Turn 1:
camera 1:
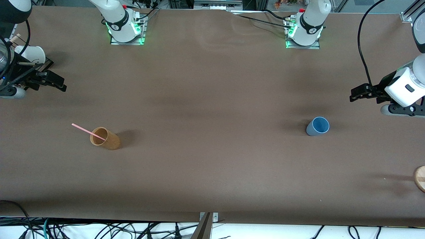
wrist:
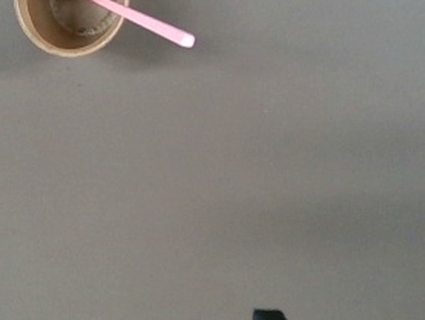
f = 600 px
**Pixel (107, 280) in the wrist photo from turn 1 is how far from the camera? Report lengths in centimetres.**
57.9 cm

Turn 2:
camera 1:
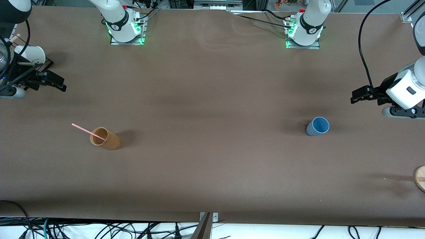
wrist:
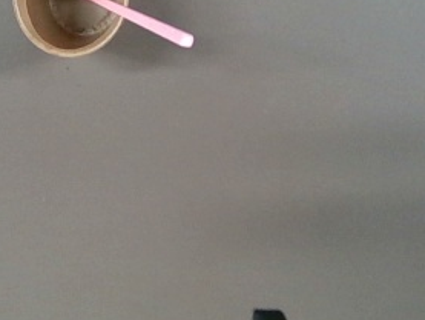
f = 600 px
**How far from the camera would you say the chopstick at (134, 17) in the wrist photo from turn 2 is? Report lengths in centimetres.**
38.0 cm

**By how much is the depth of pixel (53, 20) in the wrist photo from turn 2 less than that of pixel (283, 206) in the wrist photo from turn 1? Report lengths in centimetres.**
8.3 cm

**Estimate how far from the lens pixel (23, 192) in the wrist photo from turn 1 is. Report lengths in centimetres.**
54.6 cm

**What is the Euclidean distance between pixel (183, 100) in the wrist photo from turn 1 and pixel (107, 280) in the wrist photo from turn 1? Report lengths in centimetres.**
18.9 cm

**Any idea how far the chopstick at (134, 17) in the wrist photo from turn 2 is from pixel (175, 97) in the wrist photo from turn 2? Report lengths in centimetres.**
16.5 cm

